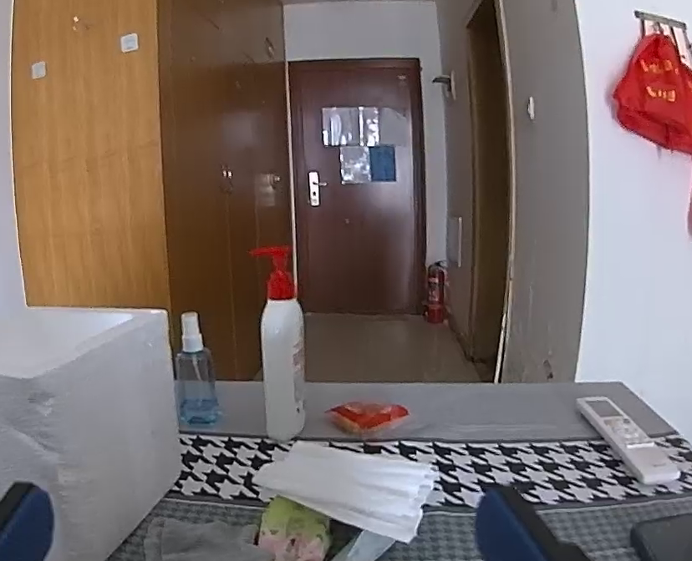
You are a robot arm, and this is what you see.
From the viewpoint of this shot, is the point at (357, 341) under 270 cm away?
no
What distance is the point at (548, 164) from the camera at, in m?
Approximately 1.684 m.
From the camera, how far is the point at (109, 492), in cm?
It's about 31.7 cm away.
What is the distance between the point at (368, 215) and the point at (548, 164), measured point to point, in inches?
The distance is about 95.0 in.
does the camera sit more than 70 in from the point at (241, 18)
yes
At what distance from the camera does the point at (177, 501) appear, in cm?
Its depth is about 39.8 cm.
